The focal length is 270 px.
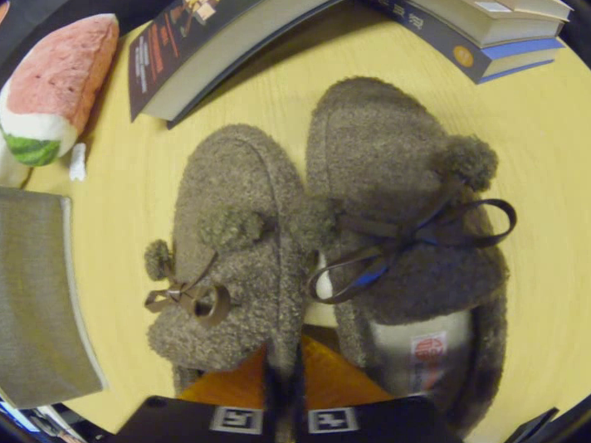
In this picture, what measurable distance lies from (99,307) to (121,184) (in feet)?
0.479

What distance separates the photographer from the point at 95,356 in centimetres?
20.0

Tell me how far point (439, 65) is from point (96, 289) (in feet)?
1.338

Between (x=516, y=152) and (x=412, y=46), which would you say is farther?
(x=412, y=46)

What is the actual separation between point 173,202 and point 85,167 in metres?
0.160

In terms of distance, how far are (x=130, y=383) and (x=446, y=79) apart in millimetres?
451

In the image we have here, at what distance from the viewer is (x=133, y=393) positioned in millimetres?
185

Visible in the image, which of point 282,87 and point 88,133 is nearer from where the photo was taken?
point 282,87

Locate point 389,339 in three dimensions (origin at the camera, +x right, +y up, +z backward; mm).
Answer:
(49, -71, -121)

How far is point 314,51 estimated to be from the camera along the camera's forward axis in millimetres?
195

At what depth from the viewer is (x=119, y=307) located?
0.198m

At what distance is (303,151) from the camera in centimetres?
18.5

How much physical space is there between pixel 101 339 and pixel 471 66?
1.503 ft

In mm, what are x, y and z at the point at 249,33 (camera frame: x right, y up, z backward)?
(-33, 154, -142)

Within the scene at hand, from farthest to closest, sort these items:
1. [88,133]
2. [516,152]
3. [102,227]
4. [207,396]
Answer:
[88,133]
[102,227]
[516,152]
[207,396]

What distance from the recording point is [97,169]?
8.92 inches

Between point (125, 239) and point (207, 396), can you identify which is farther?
point (125, 239)

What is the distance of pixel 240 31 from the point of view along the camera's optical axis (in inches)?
5.38

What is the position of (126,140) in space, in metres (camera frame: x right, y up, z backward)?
(-0.174, 0.095, -0.223)

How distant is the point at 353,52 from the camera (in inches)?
7.38

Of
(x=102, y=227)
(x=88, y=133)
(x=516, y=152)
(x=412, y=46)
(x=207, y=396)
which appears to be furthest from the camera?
(x=88, y=133)

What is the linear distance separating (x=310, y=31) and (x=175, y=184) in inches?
8.46

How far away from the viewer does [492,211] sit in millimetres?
148
